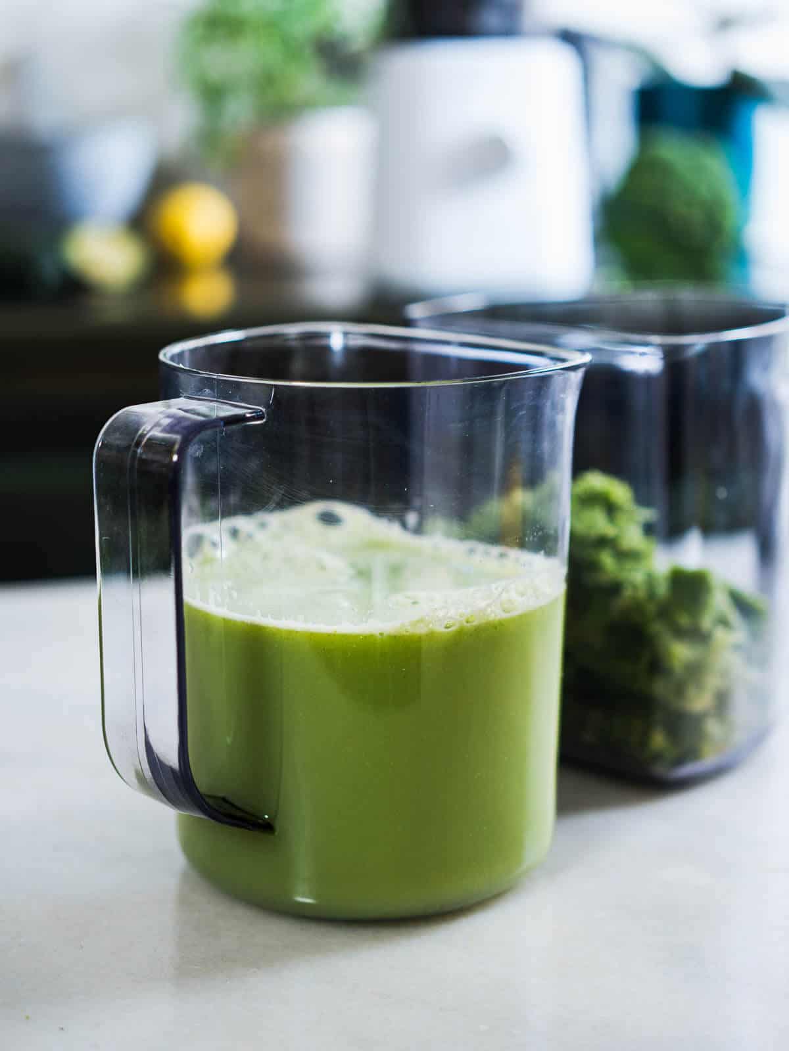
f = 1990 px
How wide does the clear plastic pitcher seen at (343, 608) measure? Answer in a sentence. The clear plastic pitcher seen at (343, 608) is approximately 11.3cm in width.
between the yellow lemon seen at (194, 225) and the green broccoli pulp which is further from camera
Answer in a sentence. Of the yellow lemon seen at (194, 225) and the green broccoli pulp, the more remote from the camera is the yellow lemon.
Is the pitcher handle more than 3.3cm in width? no
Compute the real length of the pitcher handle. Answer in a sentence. Physically, the pitcher handle is about 9.3cm in length.
